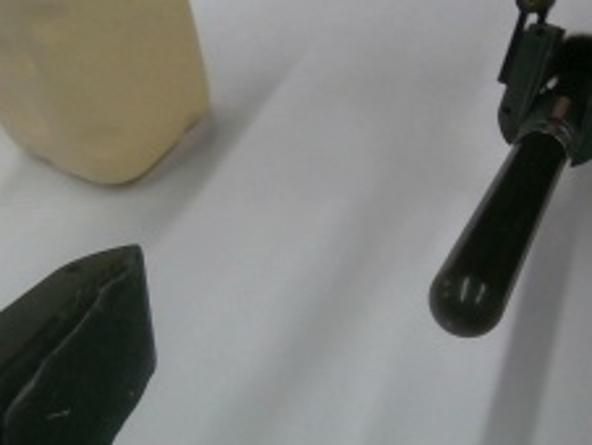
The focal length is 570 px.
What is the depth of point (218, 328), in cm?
23.1
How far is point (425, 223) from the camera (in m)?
0.266
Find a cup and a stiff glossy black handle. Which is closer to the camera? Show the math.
Cup: at (64, 22), depth ~ 20.4 cm
Stiff glossy black handle: at (472, 286), depth ~ 12.2 cm
Depths: 12.2 < 20.4
Closer to the camera: stiff glossy black handle
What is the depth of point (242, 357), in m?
0.224
